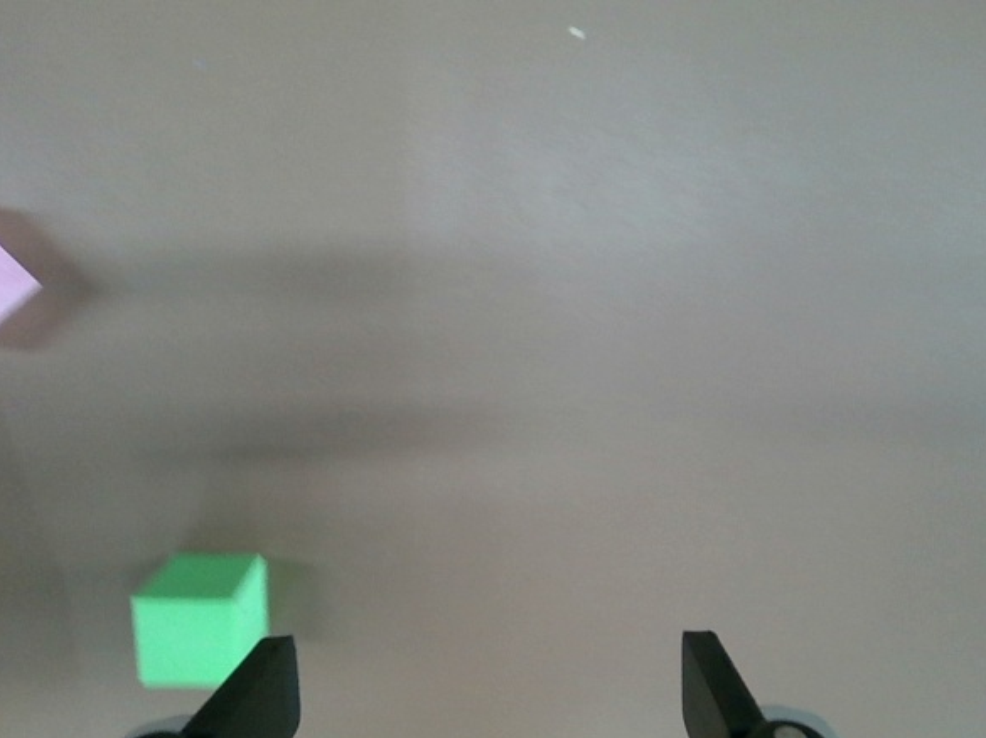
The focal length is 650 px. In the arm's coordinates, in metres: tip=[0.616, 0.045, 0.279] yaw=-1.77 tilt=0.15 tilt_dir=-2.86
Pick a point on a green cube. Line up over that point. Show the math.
Green cube: pixel (201, 607)
Spot straight below the gripper: (482, 392)
Error right in the picture ≈ -0.176 m
Error up in the picture ≈ -0.115 m
Picture right, in the arm's axes = (cos(yaw), sin(yaw)) = (cos(-1.77), sin(-1.77)) = (-0.198, -0.980)
Picture up, in the arm's axes = (-sin(yaw), cos(yaw)) = (0.980, -0.198)
Move = error right · picture right + error up · picture up = -0.176 · (-0.198, -0.980) + (-0.115) · (0.980, -0.198) = (-0.078, 0.195) m
Goal = tip + move = (0.616, 0.045) + (-0.078, 0.195) = (0.538, 0.240) m
Distance to move = √((-0.078)² + 0.195²) = 0.210 m
Lined up to begin with (within 0.02 m)? 0.210 ≥ 0.02, so no
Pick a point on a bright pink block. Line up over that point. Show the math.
Bright pink block: pixel (14, 287)
Spot straight below the gripper: (482, 392)
Error right in the picture ≈ -0.271 m
Error up in the picture ≈ 0.077 m
Picture right, in the arm's axes = (cos(yaw), sin(yaw)) = (cos(-1.77), sin(-1.77)) = (-0.198, -0.980)
Picture up, in the arm's axes = (-sin(yaw), cos(yaw)) = (0.980, -0.198)
Move = error right · picture right + error up · picture up = -0.271 · (-0.198, -0.980) + 0.077 · (0.980, -0.198) = (0.129, 0.250) m
Goal = tip + move = (0.616, 0.045) + (0.129, 0.250) = (0.745, 0.295) m
Distance to move = √(0.129² + 0.250²) = 0.281 m
Lined up to begin with (within 0.02 m)? 0.281 ≥ 0.02, so no
